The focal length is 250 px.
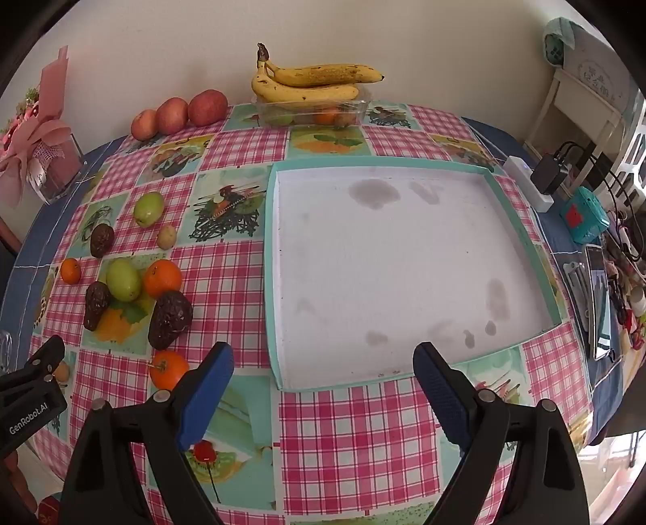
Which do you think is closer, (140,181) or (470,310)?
(470,310)

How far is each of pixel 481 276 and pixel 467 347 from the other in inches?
3.17

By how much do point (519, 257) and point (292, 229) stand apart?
27.3cm

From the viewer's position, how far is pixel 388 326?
0.20m

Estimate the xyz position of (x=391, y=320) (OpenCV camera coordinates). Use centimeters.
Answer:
(5.8, 3.6, 20.1)

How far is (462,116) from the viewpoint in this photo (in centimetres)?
43.0

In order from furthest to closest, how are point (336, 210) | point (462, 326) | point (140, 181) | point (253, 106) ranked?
point (253, 106) → point (140, 181) → point (336, 210) → point (462, 326)

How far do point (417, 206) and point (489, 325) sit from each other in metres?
0.15

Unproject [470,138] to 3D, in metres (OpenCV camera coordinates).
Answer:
(0.300, -0.280, 0.375)

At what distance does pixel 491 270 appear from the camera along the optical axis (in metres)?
0.23

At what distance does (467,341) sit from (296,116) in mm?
372

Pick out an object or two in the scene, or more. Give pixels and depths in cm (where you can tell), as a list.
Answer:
- clear tub (313, 111)
- counter (355, 428): 16.1 cm
- shallow teal box (404, 259): 22.9 cm
- shallow tray (521, 226): 22.5 cm

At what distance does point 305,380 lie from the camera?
0.18 meters

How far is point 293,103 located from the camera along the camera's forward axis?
11.50 inches

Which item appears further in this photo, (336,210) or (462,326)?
(336,210)

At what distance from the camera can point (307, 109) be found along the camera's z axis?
30.7 cm

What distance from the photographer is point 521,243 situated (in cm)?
22.8

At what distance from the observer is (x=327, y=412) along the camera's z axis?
168 millimetres
